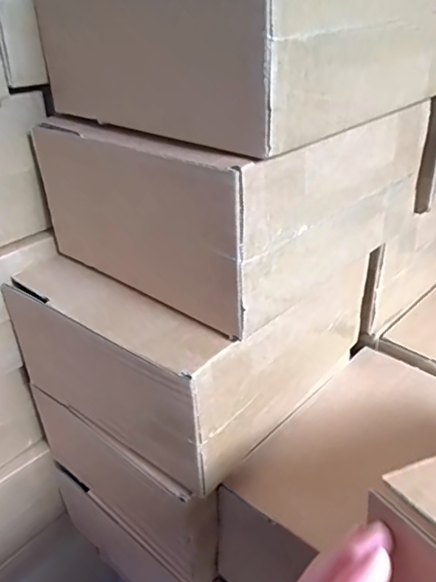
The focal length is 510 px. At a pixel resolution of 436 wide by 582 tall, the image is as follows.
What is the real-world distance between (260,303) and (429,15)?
0.245m

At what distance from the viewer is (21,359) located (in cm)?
51.0

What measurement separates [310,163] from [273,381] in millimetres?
183

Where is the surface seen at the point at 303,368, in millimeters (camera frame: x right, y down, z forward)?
(79, 72, 475)

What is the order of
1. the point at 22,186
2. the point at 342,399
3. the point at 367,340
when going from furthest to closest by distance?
the point at 367,340 → the point at 342,399 → the point at 22,186

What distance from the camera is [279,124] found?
0.296m

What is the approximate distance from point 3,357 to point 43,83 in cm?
25.4

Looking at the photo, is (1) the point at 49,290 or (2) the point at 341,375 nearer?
(1) the point at 49,290

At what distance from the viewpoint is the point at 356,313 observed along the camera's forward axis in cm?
53.2

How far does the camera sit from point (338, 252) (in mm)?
422

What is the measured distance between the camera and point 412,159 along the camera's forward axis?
460 millimetres

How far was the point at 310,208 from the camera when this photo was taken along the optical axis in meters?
0.367

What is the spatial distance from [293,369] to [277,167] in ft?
0.658

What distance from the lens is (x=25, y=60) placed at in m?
0.404

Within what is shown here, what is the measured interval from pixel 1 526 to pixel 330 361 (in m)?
0.414

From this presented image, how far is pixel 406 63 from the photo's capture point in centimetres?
37.5

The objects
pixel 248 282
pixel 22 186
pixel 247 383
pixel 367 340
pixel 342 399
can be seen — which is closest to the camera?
pixel 248 282

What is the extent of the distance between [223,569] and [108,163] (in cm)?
38.7

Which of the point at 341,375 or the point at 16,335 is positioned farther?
the point at 341,375

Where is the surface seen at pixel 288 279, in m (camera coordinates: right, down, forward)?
(0.052, -0.009, 0.381)

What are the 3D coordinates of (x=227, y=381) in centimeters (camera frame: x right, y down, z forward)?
(0.7, 6.6, 37.4)

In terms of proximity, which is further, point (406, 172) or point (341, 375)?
point (341, 375)

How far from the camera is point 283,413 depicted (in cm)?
47.3
